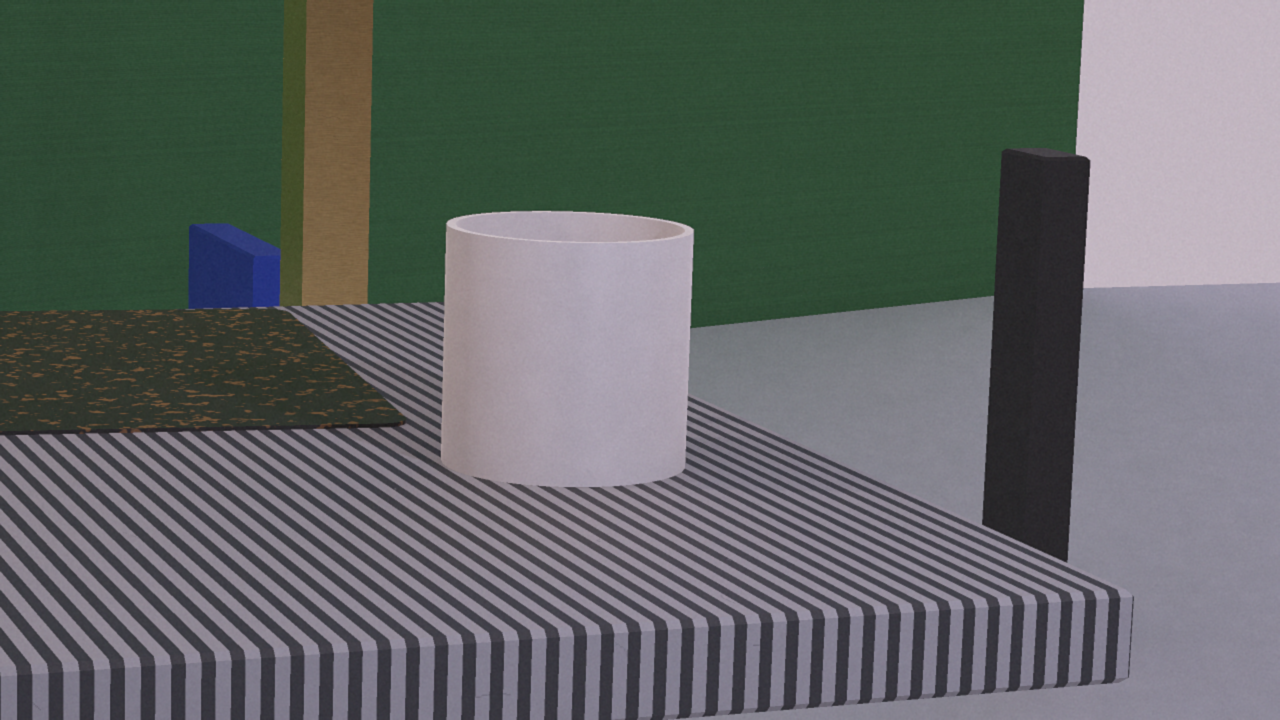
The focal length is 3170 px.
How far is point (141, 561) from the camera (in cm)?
92.7
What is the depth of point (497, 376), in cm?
105.1
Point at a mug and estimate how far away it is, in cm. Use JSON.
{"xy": [566, 348], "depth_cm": 104.3}
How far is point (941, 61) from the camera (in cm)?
622.3
